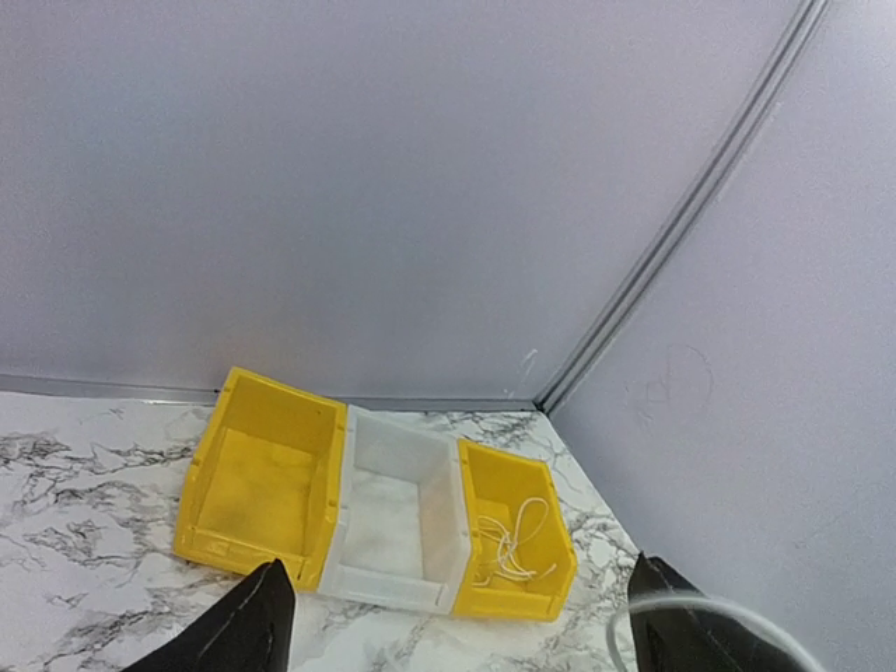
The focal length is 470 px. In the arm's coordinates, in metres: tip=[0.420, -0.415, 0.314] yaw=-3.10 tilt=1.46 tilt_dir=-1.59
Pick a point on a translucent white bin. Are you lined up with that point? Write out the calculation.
Translucent white bin: at (399, 546)
Where the gripper would land if it went straight down: below the image
Offset right in the image ≈ 0.093 m
Offset up in the image ≈ 0.217 m
Image right, in the arm's axes = (cos(yaw), sin(yaw)) = (cos(-3.10), sin(-3.10)) = (-0.999, -0.042)
Image up, in the arm's axes = (-sin(yaw), cos(yaw)) = (0.042, -0.999)
Move = offset right * image right + offset up * image up = 0.093 * (-0.999, -0.042) + 0.217 * (0.042, -0.999) = (-0.084, -0.221) m
New position = tip + move = (0.420, -0.415) + (-0.084, -0.221) = (0.336, -0.636) m
Length of the move = sqrt((-0.084)^2 + (-0.221)^2) = 0.236 m
Lined up (within 0.02 m)? 0.236 >= 0.02, so no
